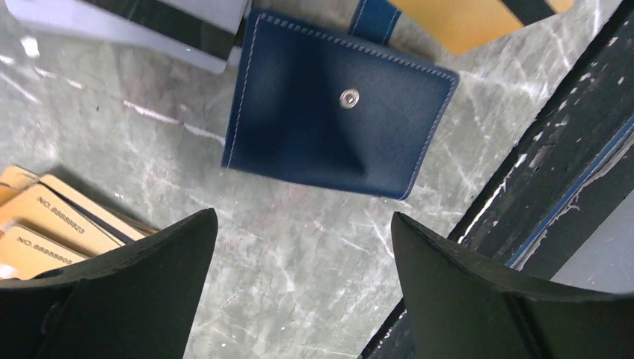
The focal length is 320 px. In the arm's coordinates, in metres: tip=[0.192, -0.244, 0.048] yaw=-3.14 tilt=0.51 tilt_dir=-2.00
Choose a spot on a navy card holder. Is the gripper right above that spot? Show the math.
Navy card holder: at (339, 100)
Going straight down, the gripper lands at: (289, 182)
Error right in the image ≈ 0.022 m
Error up in the image ≈ 0.050 m
Image right, in the arm's axes = (cos(yaw), sin(yaw)) = (cos(-3.14), sin(-3.14)) = (-1.000, -0.002)
Image up, in the arm's axes = (-sin(yaw), cos(yaw)) = (0.002, -1.000)
Move = error right × image right + error up × image up = 0.022 × (-1.000, -0.002) + 0.050 × (0.002, -1.000) = (-0.022, -0.050) m
Goal = tip + move = (0.192, -0.244) + (-0.022, -0.050) = (0.170, -0.294) m
Length of the move = √((-0.022)² + (-0.050)²) = 0.055 m
Lined up (within 0.02 m)? 0.055 ≥ 0.02, so no
